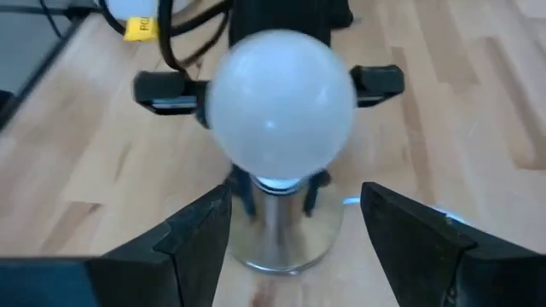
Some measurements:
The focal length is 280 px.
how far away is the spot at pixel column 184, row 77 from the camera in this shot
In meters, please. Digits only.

0.173

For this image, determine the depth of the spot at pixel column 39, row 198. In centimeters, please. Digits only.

24.0

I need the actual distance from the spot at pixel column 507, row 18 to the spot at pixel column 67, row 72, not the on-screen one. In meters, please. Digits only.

0.550

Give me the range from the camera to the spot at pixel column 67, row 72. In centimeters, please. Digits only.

32.6

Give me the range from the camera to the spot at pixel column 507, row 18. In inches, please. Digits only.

13.8

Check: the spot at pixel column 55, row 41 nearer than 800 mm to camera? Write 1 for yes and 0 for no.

1

